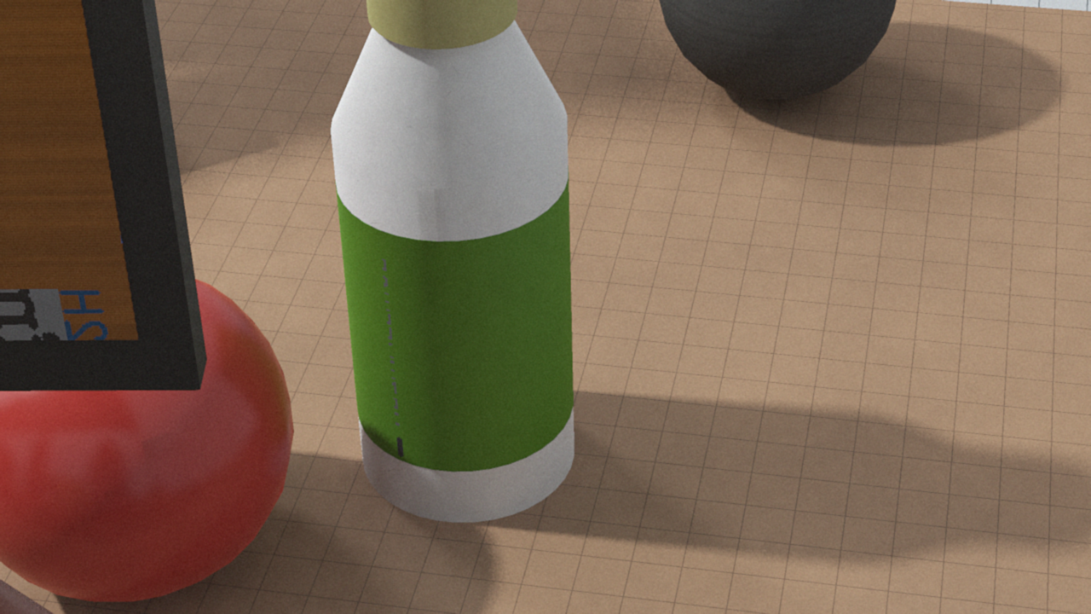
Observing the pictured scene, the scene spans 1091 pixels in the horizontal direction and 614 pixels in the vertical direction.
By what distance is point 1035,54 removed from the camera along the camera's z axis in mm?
655

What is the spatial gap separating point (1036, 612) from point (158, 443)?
186mm

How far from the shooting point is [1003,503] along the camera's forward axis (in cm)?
50.0

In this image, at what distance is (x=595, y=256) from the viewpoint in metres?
0.579

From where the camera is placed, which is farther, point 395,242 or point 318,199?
point 318,199

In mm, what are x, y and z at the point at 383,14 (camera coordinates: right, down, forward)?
(-32, -57, 439)

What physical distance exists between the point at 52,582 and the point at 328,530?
0.067 meters

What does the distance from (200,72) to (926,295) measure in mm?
228

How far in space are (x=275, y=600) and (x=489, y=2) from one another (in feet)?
0.454

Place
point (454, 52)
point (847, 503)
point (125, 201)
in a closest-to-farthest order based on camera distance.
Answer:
point (125, 201) < point (454, 52) < point (847, 503)

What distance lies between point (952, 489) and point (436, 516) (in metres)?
0.116

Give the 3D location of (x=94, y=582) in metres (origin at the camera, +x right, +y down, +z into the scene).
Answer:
(-0.091, 0.056, 0.454)

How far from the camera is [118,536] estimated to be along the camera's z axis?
1.460 feet

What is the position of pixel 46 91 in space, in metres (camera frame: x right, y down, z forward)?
(-0.076, -0.033, 0.342)

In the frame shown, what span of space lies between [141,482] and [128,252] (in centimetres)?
9.3

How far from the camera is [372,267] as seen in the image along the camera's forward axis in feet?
1.526

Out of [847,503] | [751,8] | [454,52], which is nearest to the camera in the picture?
[454,52]

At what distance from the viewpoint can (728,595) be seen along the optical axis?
0.479m

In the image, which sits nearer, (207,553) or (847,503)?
(207,553)

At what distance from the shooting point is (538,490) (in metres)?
0.502

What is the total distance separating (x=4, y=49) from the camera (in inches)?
13.27

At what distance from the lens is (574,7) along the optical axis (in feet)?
2.242
